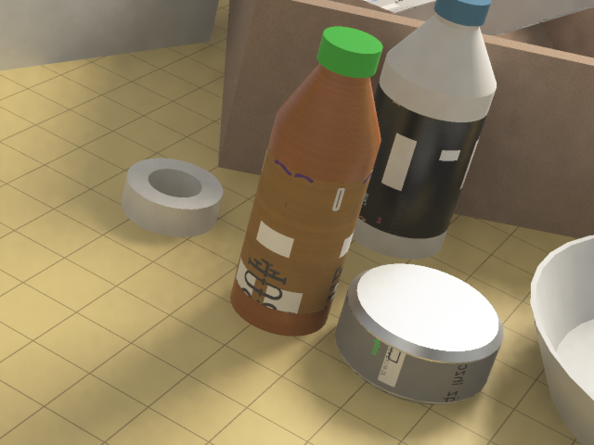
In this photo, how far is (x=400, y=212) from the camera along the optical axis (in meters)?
0.788

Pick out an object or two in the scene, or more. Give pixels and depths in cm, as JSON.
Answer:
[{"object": "bottle", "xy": [311, 190], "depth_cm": 66.3}]

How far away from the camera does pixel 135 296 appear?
707 millimetres

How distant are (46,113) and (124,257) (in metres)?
0.163

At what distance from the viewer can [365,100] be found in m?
0.655

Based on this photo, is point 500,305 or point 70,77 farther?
point 70,77

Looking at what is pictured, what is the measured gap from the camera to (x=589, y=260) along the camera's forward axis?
78.5 centimetres

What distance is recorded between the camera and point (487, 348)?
682mm

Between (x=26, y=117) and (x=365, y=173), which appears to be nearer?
(x=365, y=173)

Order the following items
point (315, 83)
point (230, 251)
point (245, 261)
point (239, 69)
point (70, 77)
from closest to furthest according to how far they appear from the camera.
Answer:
point (315, 83) → point (245, 261) → point (230, 251) → point (239, 69) → point (70, 77)

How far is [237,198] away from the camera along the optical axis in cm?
82.0

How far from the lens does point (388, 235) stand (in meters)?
0.797

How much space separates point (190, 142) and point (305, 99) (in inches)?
8.86

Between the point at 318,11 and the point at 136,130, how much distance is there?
5.94 inches

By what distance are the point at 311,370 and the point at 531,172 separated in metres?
0.245

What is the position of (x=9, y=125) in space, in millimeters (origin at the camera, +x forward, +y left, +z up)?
(831, 179, 60)

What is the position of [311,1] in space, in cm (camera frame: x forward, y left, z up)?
(79.7, -0.9, 13.2)

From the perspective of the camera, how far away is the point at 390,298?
69.8 centimetres
